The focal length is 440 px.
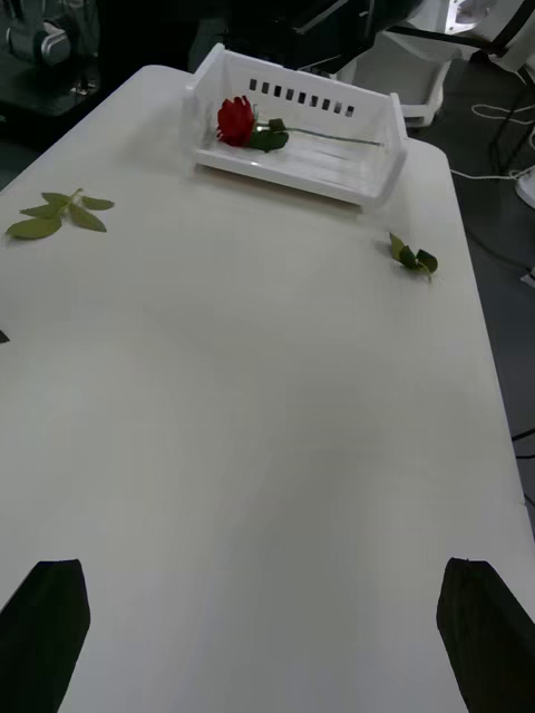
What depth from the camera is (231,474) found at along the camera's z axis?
0.417 meters

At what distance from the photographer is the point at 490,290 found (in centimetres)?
207.8

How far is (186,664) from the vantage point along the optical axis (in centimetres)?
31.8

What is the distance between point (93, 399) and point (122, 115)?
63.7 centimetres

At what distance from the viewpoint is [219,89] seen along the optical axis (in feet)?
2.727

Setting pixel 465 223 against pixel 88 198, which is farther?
pixel 465 223

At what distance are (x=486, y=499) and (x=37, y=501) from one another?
17.15 inches

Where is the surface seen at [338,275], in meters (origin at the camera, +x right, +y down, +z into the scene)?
(0.107, -0.119, 0.641)

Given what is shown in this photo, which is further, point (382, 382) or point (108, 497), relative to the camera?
point (382, 382)

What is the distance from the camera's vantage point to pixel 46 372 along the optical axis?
0.446 metres

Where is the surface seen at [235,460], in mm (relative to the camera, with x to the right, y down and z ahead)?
(-29, 102, 427)

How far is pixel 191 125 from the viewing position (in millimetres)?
699

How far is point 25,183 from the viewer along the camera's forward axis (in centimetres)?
63.4

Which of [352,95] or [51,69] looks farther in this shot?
[51,69]

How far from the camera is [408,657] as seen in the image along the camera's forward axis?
34.9 cm

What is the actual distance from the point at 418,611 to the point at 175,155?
2.476ft

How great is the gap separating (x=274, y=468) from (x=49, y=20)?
2.566 meters

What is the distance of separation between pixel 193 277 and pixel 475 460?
0.407 meters

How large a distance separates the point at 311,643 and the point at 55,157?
2.443 ft

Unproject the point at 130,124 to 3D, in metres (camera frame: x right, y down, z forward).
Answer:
(-0.249, -0.433, 0.805)

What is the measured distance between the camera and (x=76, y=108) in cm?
197.9

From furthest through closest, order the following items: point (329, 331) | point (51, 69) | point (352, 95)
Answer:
point (51, 69) > point (352, 95) > point (329, 331)

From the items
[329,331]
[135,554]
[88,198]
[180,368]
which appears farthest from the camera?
[88,198]
